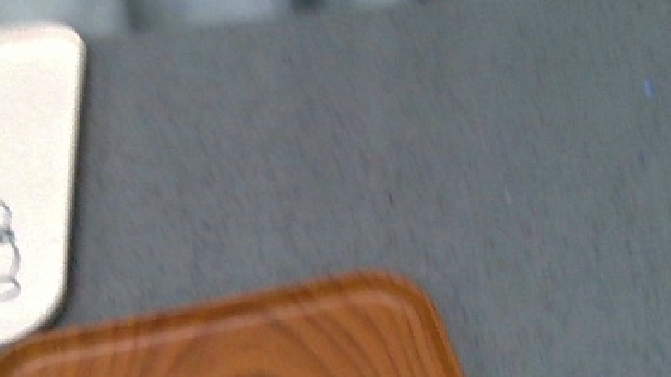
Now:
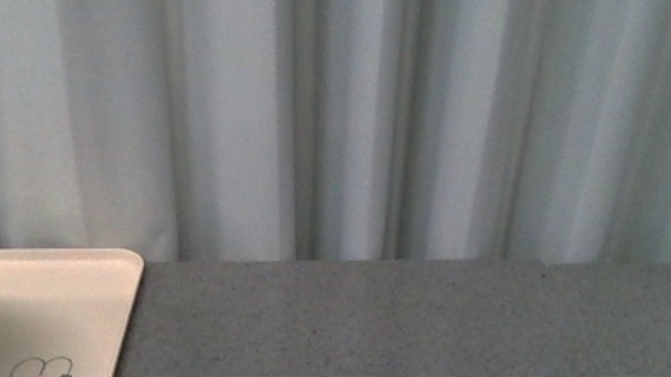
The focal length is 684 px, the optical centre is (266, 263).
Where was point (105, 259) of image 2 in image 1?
[27, 41]
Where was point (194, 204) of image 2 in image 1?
out of view
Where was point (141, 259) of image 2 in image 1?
[78, 36]
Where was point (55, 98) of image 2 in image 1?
out of view
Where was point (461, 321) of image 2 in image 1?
[537, 82]
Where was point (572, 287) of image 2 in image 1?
out of view
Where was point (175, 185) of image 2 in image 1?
out of view
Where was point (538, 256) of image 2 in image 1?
out of view
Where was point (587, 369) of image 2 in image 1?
out of view
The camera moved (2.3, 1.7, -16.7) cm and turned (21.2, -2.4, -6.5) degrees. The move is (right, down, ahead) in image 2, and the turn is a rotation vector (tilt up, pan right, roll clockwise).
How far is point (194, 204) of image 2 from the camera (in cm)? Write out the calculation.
Match in image 1: out of view, so can't triangulate
Depth by eye ≈ 70.1 cm
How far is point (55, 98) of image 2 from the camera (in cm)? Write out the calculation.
Match in image 1: out of view, so can't triangulate
Depth by eye ≈ 61.4 cm
